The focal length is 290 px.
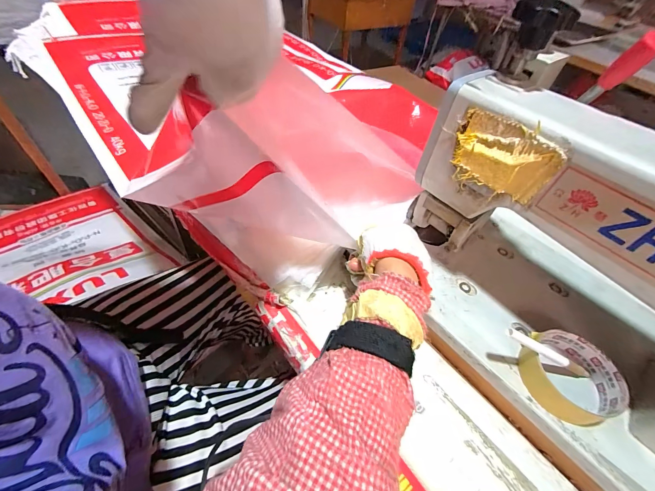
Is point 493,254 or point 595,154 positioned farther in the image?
point 493,254

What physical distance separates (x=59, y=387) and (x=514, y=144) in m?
0.362

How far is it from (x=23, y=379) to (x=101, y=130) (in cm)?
49.0

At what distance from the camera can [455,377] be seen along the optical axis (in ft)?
1.125

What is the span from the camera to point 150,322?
44.1 centimetres

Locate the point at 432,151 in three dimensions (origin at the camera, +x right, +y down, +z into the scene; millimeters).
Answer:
(111, -98, 310)

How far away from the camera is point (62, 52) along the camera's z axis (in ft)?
2.250

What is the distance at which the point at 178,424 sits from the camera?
37.3cm

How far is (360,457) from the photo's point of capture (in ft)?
0.510

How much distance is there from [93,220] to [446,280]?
4.310ft

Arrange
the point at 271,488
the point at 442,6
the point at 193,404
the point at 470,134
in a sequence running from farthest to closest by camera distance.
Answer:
the point at 442,6
the point at 193,404
the point at 470,134
the point at 271,488

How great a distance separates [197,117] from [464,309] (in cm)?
33.9

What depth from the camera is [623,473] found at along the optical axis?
250 mm

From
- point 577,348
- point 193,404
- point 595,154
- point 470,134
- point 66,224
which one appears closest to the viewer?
point 595,154

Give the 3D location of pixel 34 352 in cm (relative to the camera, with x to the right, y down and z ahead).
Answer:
(-16.2, 5.9, 16.3)

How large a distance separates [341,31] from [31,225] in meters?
1.922

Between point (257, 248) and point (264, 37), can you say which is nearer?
point (264, 37)

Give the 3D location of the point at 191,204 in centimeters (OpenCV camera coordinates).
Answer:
(-16.7, -5.0, 36.4)

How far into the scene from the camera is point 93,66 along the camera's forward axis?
25.45 inches

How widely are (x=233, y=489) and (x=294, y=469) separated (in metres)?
0.033

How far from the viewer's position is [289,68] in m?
0.255

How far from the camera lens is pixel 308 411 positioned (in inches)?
7.28

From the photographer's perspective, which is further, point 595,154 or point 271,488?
point 595,154
